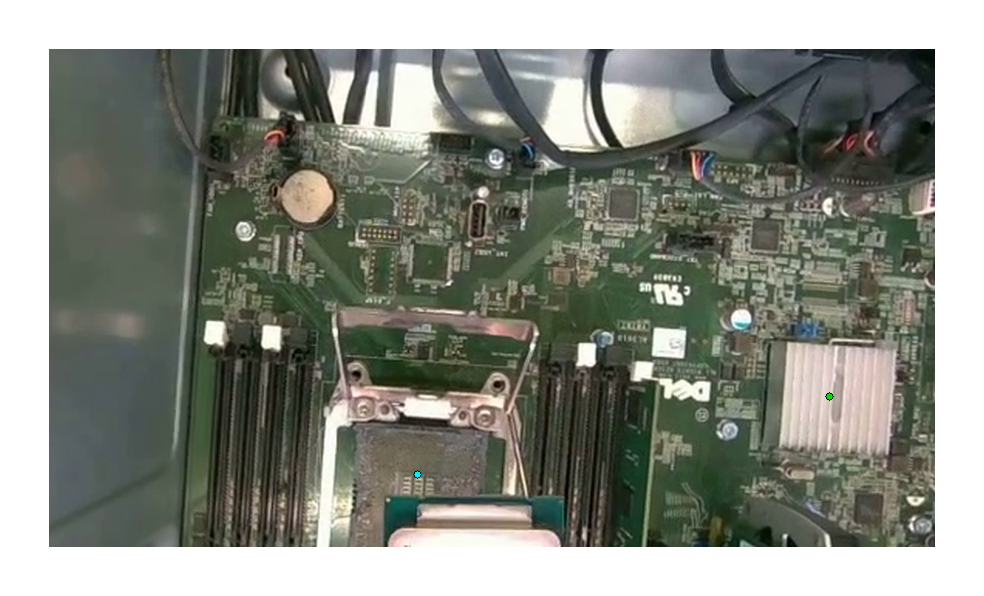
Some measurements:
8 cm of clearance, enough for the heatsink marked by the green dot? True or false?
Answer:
true
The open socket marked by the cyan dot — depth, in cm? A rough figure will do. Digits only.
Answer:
24
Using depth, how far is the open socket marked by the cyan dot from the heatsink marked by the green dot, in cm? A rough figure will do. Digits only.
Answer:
16
